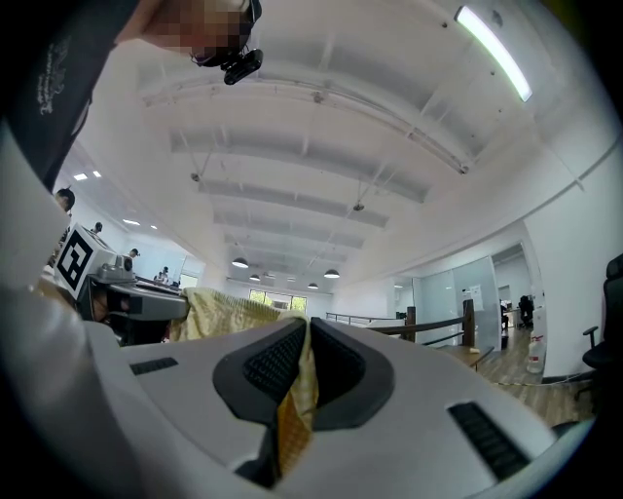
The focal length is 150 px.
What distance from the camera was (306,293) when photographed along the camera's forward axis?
6.311 meters

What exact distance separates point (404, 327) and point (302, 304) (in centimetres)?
525.9

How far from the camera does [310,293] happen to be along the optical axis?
633.1cm

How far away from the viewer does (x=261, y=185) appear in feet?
11.244

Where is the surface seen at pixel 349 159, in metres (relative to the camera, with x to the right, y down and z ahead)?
(0.718, -1.658, 2.486)

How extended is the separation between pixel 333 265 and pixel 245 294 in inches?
164.50

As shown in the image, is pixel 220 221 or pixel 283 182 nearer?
pixel 283 182

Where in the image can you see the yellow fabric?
(294, 404)

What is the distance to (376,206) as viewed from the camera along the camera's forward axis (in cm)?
359.0

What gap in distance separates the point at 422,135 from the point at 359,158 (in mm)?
1160

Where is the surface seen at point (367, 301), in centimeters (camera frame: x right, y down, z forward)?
(200.8, 197.7, 493.5)

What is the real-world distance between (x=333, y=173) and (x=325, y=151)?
46.1 centimetres

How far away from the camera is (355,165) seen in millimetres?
2581

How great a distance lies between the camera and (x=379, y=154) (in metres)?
2.261

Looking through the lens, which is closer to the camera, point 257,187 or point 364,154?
point 364,154

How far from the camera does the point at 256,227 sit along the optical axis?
4.964 meters

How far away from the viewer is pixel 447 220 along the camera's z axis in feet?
7.601

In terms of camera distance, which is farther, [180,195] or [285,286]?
[285,286]
